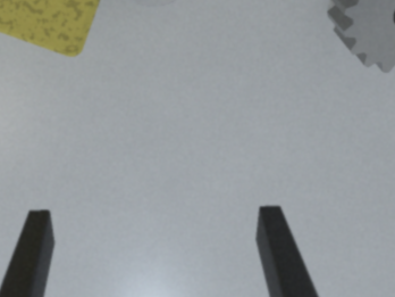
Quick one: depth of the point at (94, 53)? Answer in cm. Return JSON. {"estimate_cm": 16.9}
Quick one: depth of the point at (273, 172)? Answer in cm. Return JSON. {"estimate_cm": 19.8}
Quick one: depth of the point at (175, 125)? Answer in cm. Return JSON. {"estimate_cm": 18.5}
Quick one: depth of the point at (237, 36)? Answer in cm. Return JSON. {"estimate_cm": 17.1}
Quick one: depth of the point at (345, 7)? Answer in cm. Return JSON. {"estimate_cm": 15.3}
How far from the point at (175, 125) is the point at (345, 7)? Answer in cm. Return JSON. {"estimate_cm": 6.3}
